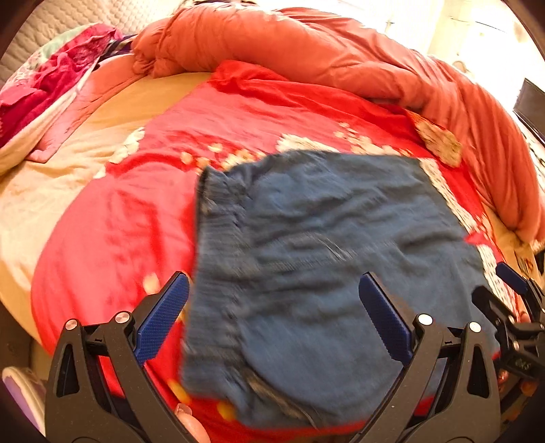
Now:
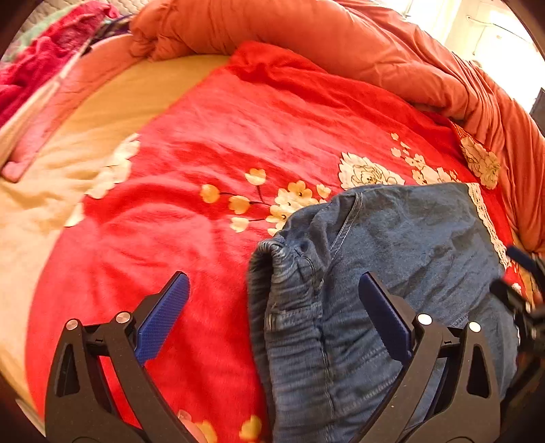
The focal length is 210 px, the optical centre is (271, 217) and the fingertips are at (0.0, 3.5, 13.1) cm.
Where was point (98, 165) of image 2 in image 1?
[114, 147]
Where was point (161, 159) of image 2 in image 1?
[158, 140]
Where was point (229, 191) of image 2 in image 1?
[197, 155]
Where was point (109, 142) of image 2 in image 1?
[121, 135]
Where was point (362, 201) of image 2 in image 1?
[286, 158]
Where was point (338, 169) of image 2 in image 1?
[276, 143]
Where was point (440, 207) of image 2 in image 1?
[373, 169]
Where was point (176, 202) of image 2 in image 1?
[165, 162]
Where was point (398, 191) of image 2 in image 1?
[323, 154]
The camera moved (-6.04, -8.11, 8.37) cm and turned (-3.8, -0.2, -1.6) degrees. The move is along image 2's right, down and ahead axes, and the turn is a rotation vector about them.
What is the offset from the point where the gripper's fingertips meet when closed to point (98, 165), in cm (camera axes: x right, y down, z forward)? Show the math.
Same point in image 1: (114, 147)
Lens distortion: too large to triangulate
Depth by eye: about 17.4 cm
Right of the camera: about -19.8 cm
Down from the camera: about -6.0 cm
From the fingertips = (right, down, depth) - fingertips = (-19.8, -6.0, 17.4) - (0.0, 3.5, 13.1) = (-19.8, -9.5, 4.3) cm
Between the fingers? no
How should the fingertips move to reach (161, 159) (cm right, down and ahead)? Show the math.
Same point in image 1: (158, 140)
Lens distortion: too large to triangulate
Depth by eye: about 17.1 cm
Right of the camera: about -10.2 cm
Down from the camera: about -5.4 cm
From the fingertips = (right, down, depth) - fingertips = (-10.2, -5.4, 17.1) - (0.0, 3.5, 13.1) = (-10.2, -8.9, 4.0) cm
Between the fingers? no
